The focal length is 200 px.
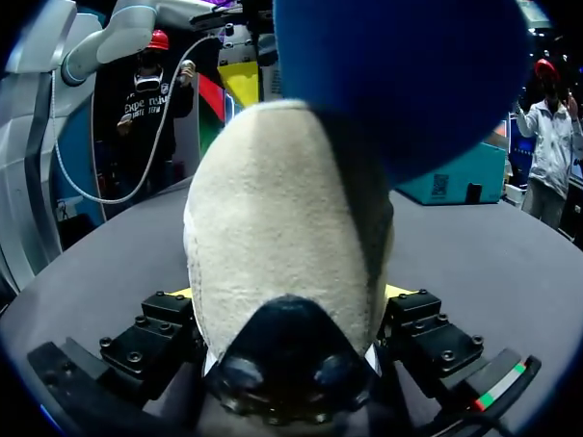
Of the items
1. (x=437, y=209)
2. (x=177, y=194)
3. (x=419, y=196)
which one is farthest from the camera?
(x=177, y=194)

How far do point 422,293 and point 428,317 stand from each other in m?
0.016

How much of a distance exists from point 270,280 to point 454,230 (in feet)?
0.986

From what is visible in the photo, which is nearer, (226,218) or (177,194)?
(226,218)

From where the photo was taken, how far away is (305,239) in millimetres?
52

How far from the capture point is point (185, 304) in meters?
0.070

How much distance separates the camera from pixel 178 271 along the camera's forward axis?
0.557 ft

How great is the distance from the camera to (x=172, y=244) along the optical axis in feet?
0.705

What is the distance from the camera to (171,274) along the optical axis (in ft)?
0.539

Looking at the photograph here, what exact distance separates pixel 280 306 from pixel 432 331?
0.055 metres

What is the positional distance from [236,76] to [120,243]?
0.268 metres

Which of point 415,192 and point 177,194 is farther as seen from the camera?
point 177,194

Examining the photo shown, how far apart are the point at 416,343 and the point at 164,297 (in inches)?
3.91

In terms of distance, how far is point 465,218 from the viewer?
0.864ft

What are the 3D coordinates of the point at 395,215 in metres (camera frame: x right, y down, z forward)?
(0.163, -0.004, 0.292)

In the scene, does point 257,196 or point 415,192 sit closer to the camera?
point 257,196

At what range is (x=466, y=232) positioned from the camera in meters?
0.218

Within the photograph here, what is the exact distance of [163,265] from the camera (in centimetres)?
17.6

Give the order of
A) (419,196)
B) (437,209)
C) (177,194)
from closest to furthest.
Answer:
(437,209) → (419,196) → (177,194)

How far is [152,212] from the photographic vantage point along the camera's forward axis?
32.3 cm

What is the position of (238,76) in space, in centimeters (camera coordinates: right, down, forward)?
(-2.8, -7.4, 8.6)

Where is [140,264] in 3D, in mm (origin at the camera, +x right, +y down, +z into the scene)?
(-163, 51, 173)
